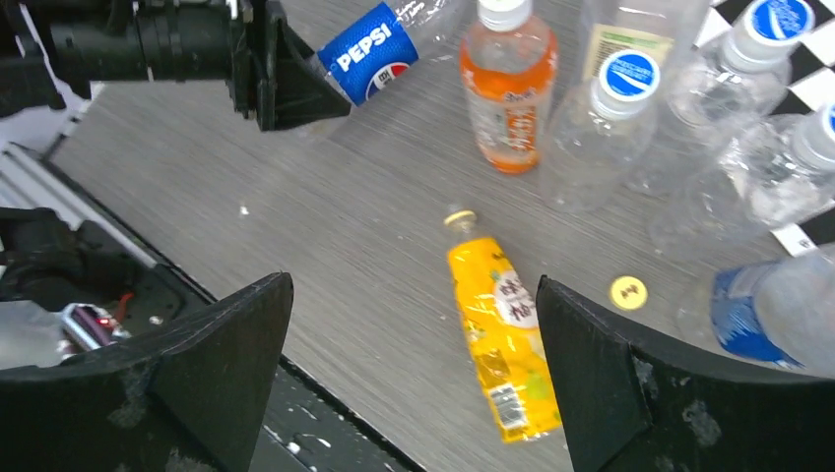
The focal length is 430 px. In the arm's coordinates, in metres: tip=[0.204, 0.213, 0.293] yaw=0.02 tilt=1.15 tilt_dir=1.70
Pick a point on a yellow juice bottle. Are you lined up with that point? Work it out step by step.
Yellow juice bottle: pixel (496, 307)
Where the gripper would land if lowered vertically: (478, 323)
Gap right in the picture ≈ 0.016 m
Gap up in the picture ≈ 0.013 m
Picture right, in the arm's axes = (cos(yaw), sin(yaw)) = (cos(0.02), sin(0.02)) = (1.000, 0.020)
Picture up, in the arm's axes = (-sin(yaw), cos(yaw)) = (-0.020, 1.000)
Move = gap right * picture right + gap up * picture up = 0.016 * (1.000, 0.020) + 0.013 * (-0.020, 1.000) = (0.016, 0.013) m
Target = tip + move = (0.204, 0.213) + (0.016, 0.013) = (0.220, 0.226) m
Distance to move = sqrt(0.016^2 + 0.013^2) = 0.021 m
Lined up (within 0.02 m)? 0.021 >= 0.02, so no
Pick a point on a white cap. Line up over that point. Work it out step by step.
White cap: pixel (624, 86)
Where the gripper would land if lowered vertically: (478, 323)
Gap right in the picture ≈ 0.097 m
Gap up in the picture ≈ 0.111 m
Picture right, in the arm's axes = (cos(yaw), sin(yaw)) = (cos(0.02), sin(0.02)) = (1.000, 0.020)
Picture up, in the arm's axes = (-sin(yaw), cos(yaw)) = (-0.020, 1.000)
Move = gap right * picture right + gap up * picture up = 0.097 * (1.000, 0.020) + 0.111 * (-0.020, 1.000) = (0.095, 0.113) m
Target = tip + move = (0.204, 0.213) + (0.095, 0.113) = (0.299, 0.326) m
Distance to move = sqrt(0.095^2 + 0.113^2) = 0.148 m
Lined up to begin with (within 0.02 m)? 0.148 >= 0.02, so no
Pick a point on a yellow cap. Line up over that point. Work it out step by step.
Yellow cap: pixel (627, 290)
Where the gripper would land if lowered vertically: (478, 323)
Gap right in the picture ≈ 0.132 m
Gap up in the picture ≈ 0.029 m
Picture right, in the arm's axes = (cos(yaw), sin(yaw)) = (cos(0.02), sin(0.02)) = (1.000, 0.020)
Picture up, in the arm's axes = (-sin(yaw), cos(yaw)) = (-0.020, 1.000)
Move = gap right * picture right + gap up * picture up = 0.132 * (1.000, 0.020) + 0.029 * (-0.020, 1.000) = (0.131, 0.032) m
Target = tip + move = (0.204, 0.213) + (0.131, 0.032) = (0.335, 0.245) m
Distance to move = sqrt(0.131^2 + 0.032^2) = 0.135 m
Lined up to begin with (within 0.02 m)? 0.135 >= 0.02, so no
